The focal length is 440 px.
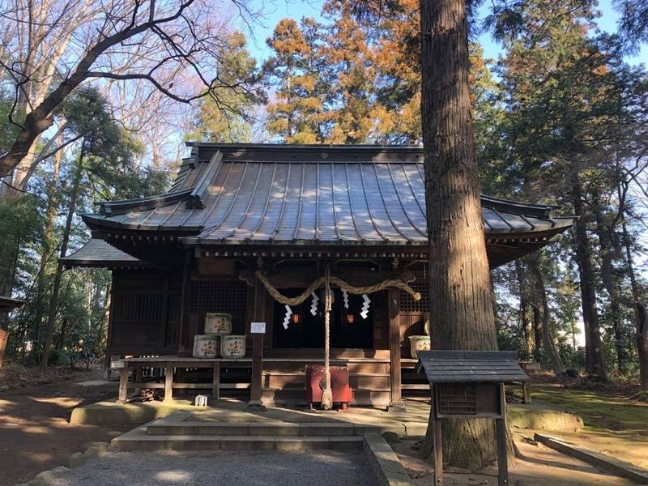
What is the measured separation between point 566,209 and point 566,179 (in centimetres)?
313

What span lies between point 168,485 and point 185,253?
5.39 metres

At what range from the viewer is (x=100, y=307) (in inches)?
1019

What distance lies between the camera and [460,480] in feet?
12.6

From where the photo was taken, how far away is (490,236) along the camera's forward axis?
7.73 m

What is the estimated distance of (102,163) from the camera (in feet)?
54.6

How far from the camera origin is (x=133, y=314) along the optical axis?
425 inches

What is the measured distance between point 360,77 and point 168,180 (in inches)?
413

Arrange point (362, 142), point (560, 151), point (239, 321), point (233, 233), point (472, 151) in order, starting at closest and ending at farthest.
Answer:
point (472, 151) < point (233, 233) < point (239, 321) < point (560, 151) < point (362, 142)

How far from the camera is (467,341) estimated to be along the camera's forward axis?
4391 millimetres

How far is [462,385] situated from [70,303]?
19007 mm

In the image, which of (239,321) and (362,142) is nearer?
(239,321)

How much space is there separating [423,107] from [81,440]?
6.73 m

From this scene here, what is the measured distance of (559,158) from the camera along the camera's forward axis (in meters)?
13.4

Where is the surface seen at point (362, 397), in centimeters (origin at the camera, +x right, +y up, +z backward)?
(71, -284, -803)

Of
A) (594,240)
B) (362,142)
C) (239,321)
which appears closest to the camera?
(239,321)

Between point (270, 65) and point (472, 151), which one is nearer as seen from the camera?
point (472, 151)

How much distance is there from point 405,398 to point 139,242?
595 centimetres

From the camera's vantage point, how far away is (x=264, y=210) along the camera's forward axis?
364 inches

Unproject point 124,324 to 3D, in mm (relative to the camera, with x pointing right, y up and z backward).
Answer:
(-4941, -2014, -10812)

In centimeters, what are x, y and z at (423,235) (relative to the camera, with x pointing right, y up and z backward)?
(173, 13, -762)

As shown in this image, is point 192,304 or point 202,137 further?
point 202,137

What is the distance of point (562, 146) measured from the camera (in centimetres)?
1359
